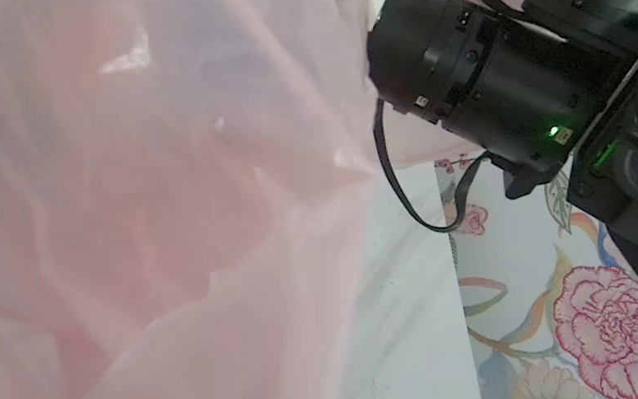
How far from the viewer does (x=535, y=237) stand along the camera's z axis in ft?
2.842

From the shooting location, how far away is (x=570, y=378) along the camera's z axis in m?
0.824

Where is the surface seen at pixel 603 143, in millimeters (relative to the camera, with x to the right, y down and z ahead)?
(110, -23, 248)

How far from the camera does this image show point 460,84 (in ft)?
0.828

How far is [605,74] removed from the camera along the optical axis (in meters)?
0.255

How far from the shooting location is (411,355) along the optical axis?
660 mm

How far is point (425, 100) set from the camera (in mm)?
256

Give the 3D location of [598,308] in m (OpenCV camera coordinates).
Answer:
(0.347, 0.126, 0.817)

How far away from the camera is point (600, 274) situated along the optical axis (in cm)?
81.9

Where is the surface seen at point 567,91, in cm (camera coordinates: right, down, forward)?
(10.0, -4.4, 25.5)

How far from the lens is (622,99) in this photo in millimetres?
246

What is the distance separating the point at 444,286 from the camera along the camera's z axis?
0.781m
